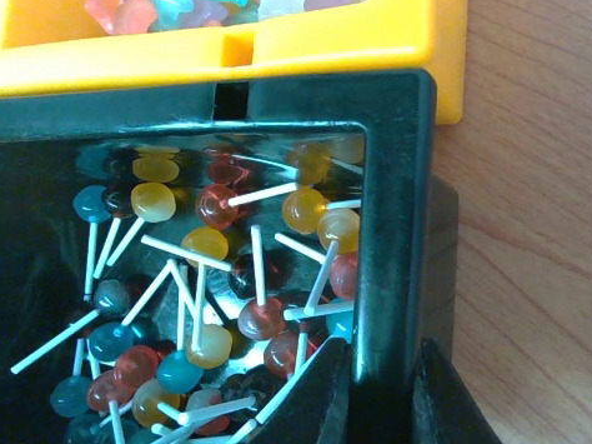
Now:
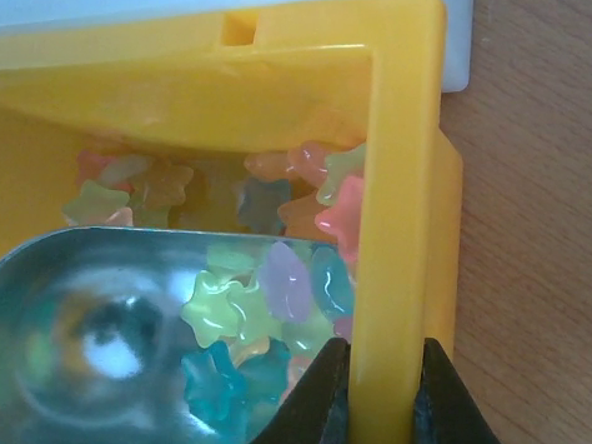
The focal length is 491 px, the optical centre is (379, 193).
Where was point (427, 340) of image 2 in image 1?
on the gripper
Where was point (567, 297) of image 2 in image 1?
out of view
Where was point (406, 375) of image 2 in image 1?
moved
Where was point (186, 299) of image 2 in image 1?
out of view
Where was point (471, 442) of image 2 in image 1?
on the gripper
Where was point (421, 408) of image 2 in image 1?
on the gripper
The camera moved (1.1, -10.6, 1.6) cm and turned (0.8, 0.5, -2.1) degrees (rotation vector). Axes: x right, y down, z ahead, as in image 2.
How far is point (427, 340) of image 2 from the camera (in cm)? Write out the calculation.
Same point in image 1: it moves with the camera, so can't triangulate
Estimated depth ≈ 8.1 cm
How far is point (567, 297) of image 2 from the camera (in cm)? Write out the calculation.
Same point in image 1: out of view, so can't triangulate
Estimated depth ≈ 13.2 cm
